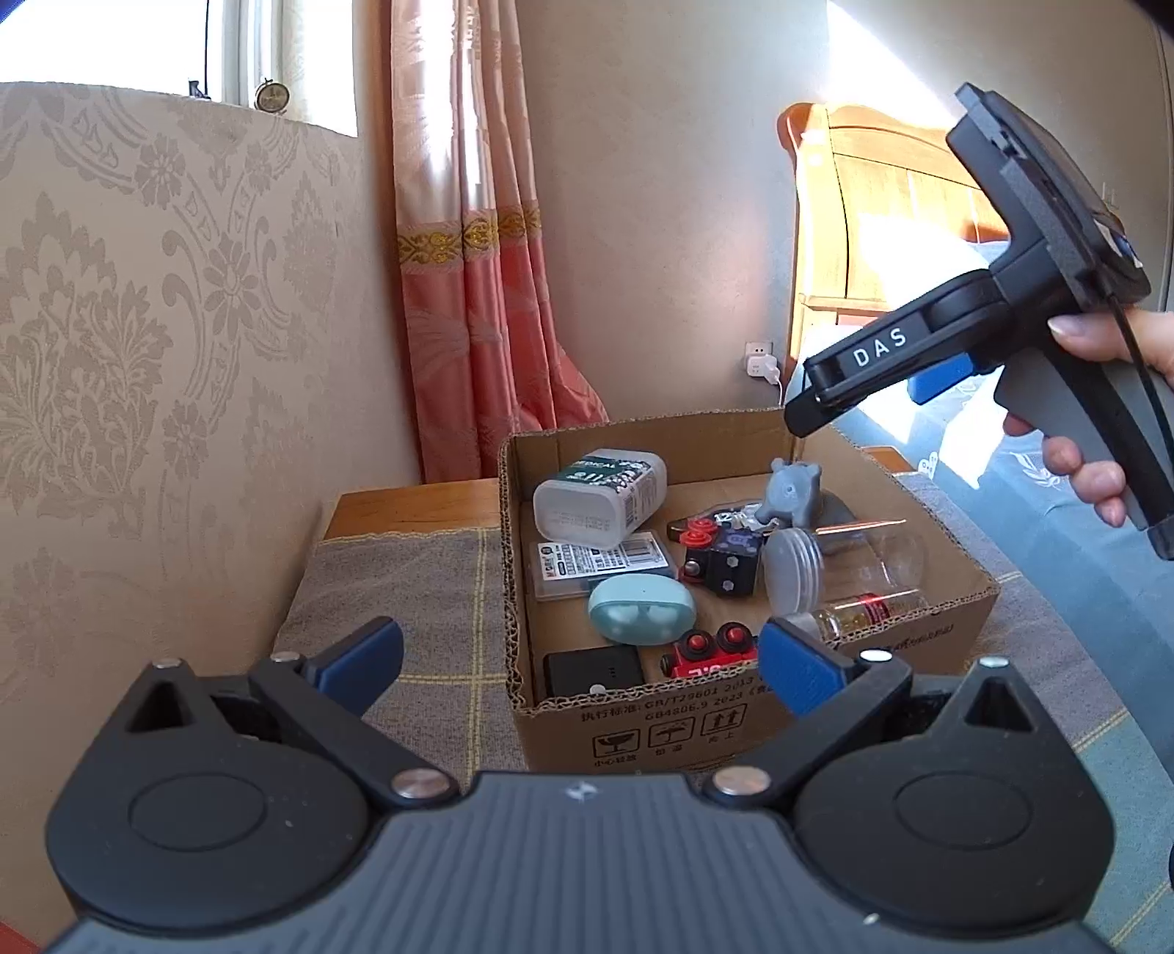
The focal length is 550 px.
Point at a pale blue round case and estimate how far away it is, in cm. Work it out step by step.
Location: (633, 607)
Edge pixels: (588, 609), (695, 609)
Apparent span = 695 - 588 = 107 px
Actual span ≈ 5.8 cm
Depth = focal length * actual span / apparent span = 550 * 5.8 / 107 = 29.8 cm
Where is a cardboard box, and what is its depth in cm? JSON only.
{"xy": [666, 723], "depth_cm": 21.2}
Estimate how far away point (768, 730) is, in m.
0.234
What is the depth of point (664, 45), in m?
1.027
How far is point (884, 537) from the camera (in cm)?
33.2
